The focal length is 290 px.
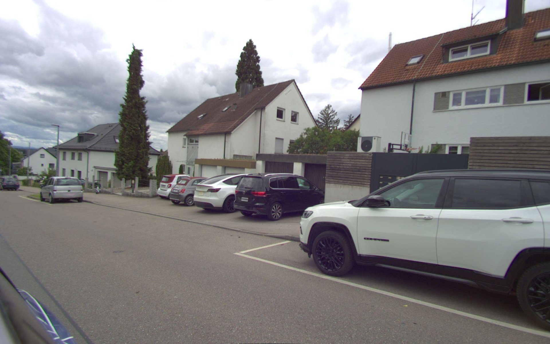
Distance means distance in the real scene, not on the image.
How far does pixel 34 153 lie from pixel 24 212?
84.2m

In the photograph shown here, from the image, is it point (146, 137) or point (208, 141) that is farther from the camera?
point (146, 137)

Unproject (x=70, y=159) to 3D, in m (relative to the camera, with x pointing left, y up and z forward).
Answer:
(32.76, 1.76, 46.73)

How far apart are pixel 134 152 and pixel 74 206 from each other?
10385mm

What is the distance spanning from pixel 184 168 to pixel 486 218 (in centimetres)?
3016

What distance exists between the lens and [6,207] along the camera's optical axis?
1502 cm

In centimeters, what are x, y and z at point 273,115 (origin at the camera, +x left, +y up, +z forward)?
(-20, 466, 2468)

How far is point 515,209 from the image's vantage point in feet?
10.2

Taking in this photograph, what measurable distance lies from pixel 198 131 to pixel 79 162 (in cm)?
2858

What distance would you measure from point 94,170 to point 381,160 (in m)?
39.6

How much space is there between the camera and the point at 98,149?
42.4m

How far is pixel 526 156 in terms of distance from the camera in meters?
6.60

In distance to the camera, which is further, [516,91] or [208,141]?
[208,141]

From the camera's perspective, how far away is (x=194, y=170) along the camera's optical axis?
2510cm

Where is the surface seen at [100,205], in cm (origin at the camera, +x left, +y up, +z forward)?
(987, -195, 1653)

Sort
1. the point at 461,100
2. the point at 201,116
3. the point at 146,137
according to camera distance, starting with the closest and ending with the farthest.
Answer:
the point at 461,100 < the point at 146,137 < the point at 201,116

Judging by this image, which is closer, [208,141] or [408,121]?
[408,121]

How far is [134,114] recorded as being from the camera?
25.6 m

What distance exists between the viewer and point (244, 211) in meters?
10.1

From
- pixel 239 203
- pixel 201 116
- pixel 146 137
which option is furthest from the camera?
pixel 201 116

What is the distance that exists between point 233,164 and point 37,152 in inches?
3379

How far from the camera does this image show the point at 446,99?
602 inches

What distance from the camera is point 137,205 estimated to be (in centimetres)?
1555
